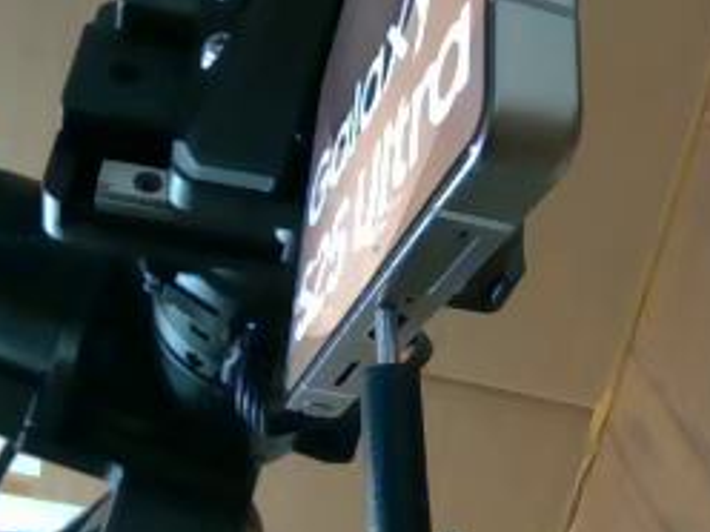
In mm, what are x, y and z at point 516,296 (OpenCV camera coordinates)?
(135, 25, 773)

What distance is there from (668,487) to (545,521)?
8.98 inches

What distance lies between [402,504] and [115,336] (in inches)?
7.23

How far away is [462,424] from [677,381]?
219 mm

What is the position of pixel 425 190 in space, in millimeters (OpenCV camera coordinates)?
(6, -7, 84)

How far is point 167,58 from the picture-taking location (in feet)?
0.668

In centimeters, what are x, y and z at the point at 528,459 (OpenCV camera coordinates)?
(15.4, 17.1, 81.8)

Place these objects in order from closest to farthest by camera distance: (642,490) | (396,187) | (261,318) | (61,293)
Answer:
(396,187) → (261,318) → (61,293) → (642,490)

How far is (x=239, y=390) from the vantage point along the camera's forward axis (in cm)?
22.9

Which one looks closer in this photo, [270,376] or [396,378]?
[396,378]

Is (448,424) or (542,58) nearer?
(542,58)

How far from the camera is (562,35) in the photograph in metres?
0.076

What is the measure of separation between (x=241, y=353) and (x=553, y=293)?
585 millimetres

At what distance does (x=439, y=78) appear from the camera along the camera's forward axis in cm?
8.7

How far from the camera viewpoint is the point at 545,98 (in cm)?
7.3

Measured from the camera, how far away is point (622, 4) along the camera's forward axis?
2.280 ft

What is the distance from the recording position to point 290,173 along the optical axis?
0.560 ft

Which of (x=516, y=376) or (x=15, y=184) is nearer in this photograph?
(x=15, y=184)

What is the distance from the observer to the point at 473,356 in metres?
0.793

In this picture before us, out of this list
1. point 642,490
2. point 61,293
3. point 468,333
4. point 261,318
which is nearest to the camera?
point 261,318

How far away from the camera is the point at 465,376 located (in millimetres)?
799

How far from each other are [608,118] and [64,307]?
1.834ft
